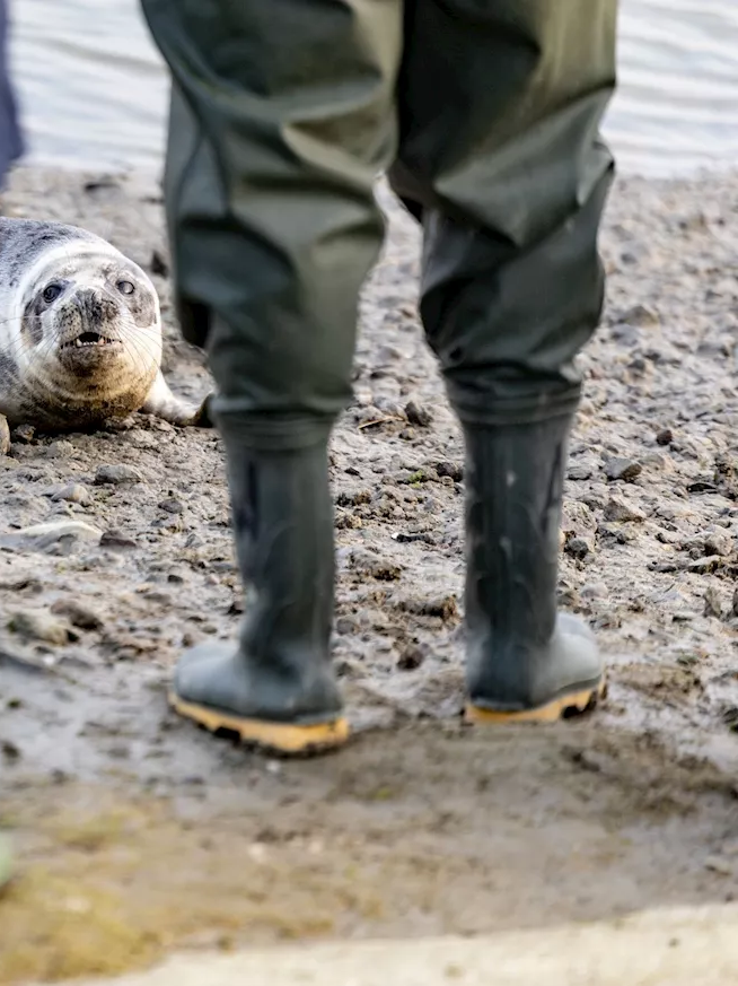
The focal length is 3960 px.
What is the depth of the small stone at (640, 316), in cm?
1349.2
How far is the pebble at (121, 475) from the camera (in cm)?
1012.5
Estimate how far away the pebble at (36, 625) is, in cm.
741.8
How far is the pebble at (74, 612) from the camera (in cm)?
762.9
